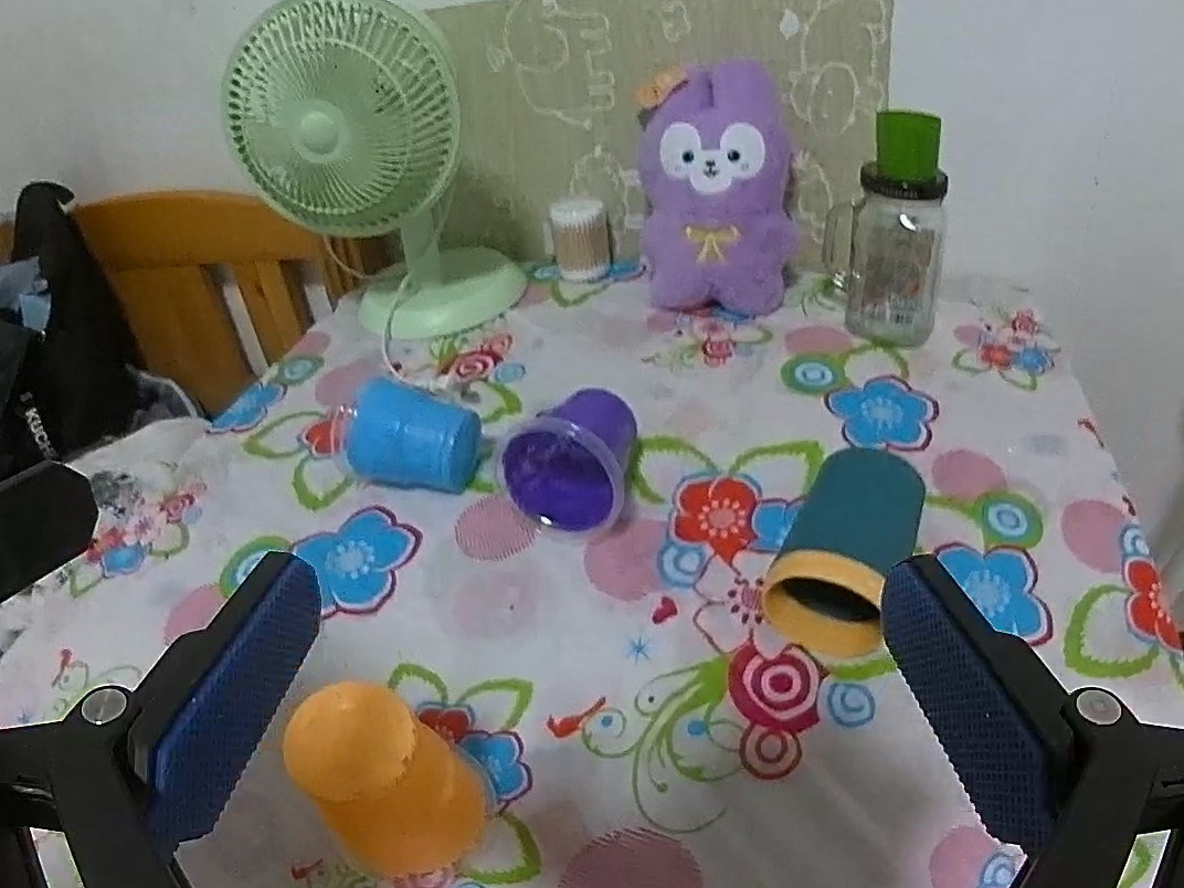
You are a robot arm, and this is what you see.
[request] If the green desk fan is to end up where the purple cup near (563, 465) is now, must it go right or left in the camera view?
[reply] right
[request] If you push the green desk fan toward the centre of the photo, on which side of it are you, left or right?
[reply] left
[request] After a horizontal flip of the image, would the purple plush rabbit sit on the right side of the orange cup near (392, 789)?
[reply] no
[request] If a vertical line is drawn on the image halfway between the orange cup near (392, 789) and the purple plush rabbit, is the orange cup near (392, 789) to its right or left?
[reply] left
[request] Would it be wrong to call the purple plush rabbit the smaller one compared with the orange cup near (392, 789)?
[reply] yes
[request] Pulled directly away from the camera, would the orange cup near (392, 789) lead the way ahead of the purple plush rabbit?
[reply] no
